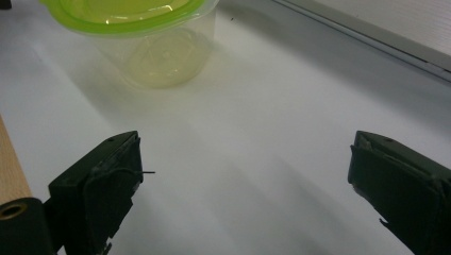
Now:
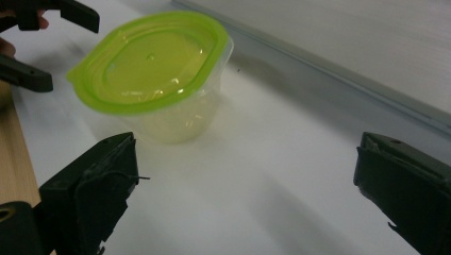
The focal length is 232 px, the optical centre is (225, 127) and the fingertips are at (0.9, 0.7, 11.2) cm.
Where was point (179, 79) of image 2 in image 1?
[171, 6]
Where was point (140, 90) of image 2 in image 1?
[126, 15]
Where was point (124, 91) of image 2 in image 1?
[108, 16]
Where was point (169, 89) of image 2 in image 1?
[160, 12]
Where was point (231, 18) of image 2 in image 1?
out of view
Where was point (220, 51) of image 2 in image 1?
out of view
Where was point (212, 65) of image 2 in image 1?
out of view
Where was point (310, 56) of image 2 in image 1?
[308, 4]
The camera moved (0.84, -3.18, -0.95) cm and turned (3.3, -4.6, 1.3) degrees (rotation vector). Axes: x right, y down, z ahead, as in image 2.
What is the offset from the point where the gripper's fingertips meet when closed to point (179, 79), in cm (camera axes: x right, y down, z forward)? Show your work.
In image 1: (171, 6)
Lens distortion: small
With the camera's turn undone = (171, 6) rotated by (-3.3, 4.6, -1.3) degrees = (189, 25)
Disparity in y = 25 - 79 = -54 px
Pixels from centre = 25 - 127 = -102 px
Depth = (focal length * move down - pixels from centre * move ahead) / disparity = (232 * (-3.18) - (-102) * (-0.95)) / (-54) = (-737.76 - 96.9) / (-54) = -834.66 / (-54) = 15.5 cm
Right of the camera = (x - centre x) * depth / focal length = (179 - 225) * 15.5 / 232 = -3.1 cm
Down from the camera = (y - centre y) * depth / focal length = (79 - 127) * 15.5 / 232 = -3.2 cm
Offset = (right, down, depth) - fingertips = (-3.1, -3.2, 15.5) - (0.9, 0.7, 11.2) = (-4.0, -3.9, 4.3) cm
Between the fingers? no
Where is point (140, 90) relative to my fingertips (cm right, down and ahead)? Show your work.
In image 1: (126, 15)
Lens distortion: small
With the camera's turn undone = (126, 15) rotated by (-3.3, 4.6, -1.3) degrees = (147, 36)
Disparity in y = 36 - 90 = -54 px
Pixels from centre = 36 - 127 = -91 px
Depth = (focal length * move down - pixels from centre * move ahead) / disparity = (232 * (-3.18) - (-91) * (-0.95)) / (-54) = (-737.76 - 86.45) / (-54) = -824.21 / (-54) = 15.3 cm
Right of the camera = (x - centre x) * depth / focal length = (140 - 225) * 15.3 / 232 = -5.6 cm
Down from the camera = (y - centre y) * depth / focal length = (90 - 127) * 15.3 / 232 = -2.4 cm
Offset = (right, down, depth) - fingertips = (-5.6, -2.4, 15.3) - (0.9, 0.7, 11.2) = (-6.5, -3.1, 4.1) cm
Between the fingers? no
